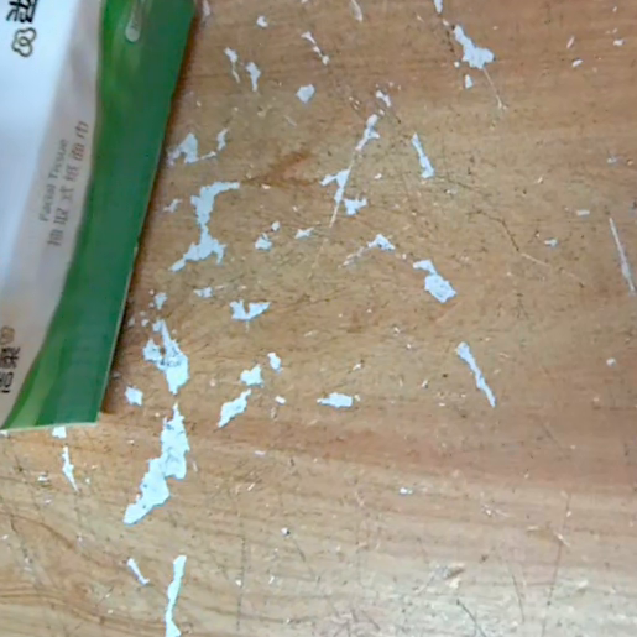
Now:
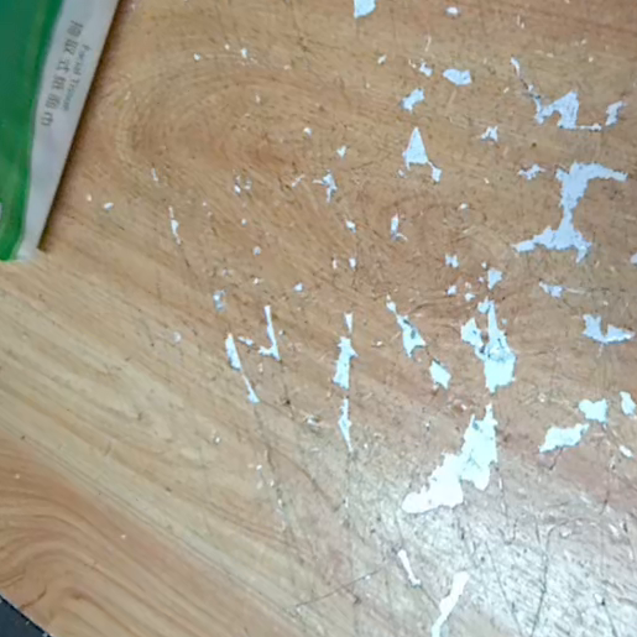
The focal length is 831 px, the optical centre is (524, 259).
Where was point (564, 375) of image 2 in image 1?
[225, 357]
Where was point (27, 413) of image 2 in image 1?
out of view
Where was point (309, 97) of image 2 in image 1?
hidden
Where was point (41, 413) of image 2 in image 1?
out of view
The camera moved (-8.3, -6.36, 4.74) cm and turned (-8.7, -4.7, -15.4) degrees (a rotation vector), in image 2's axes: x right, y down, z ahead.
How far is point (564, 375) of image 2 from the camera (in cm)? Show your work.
In image 1: (225, 357)
Lens distortion: small, but non-square pixels can throw off triangulation
Estimated depth ≈ 22.3 cm
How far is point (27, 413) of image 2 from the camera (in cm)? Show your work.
In image 1: out of view, so can't triangulate
Estimated depth ≈ 30.2 cm
